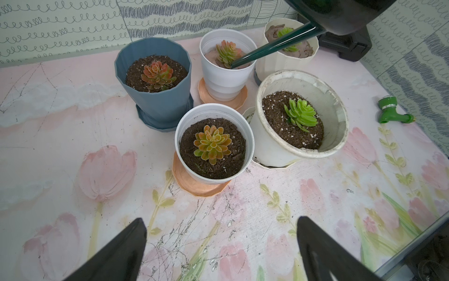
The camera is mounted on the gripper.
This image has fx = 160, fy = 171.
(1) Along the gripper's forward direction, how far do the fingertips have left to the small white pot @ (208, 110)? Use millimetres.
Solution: 218 mm.
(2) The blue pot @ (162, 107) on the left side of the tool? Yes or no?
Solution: Yes.
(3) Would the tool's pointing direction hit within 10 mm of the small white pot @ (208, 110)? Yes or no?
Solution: No.
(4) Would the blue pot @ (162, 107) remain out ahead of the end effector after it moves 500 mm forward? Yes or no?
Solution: No.
